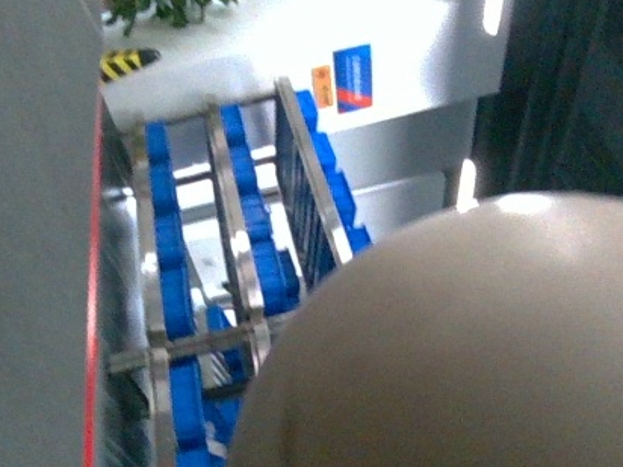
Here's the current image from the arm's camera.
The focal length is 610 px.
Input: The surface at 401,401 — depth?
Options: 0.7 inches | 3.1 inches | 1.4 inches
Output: 3.1 inches
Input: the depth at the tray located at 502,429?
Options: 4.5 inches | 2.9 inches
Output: 2.9 inches
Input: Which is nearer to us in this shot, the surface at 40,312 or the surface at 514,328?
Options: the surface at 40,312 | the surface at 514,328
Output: the surface at 514,328
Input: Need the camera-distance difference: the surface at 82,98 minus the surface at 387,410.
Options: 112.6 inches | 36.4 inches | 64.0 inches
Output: 36.4 inches
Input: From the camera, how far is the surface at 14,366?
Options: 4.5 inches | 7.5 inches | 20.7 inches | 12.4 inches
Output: 20.7 inches
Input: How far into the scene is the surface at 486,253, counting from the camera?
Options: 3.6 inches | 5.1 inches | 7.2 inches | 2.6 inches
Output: 3.6 inches
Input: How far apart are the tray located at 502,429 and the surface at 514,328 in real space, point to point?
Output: 0.6 inches
